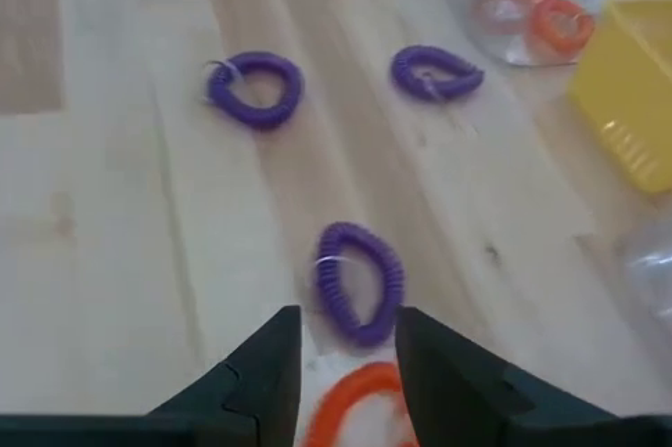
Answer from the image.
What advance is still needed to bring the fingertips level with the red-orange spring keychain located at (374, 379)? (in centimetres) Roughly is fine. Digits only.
5

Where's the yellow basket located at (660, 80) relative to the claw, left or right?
right

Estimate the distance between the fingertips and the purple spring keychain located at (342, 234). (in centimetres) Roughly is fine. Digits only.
10

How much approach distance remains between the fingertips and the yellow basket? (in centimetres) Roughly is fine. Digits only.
15

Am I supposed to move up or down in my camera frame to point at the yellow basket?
up

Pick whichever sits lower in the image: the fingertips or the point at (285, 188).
the fingertips

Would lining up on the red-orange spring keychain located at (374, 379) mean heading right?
yep

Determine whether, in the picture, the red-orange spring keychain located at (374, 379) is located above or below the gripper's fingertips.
below

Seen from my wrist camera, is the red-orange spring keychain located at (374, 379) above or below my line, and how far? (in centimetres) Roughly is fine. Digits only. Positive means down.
+5

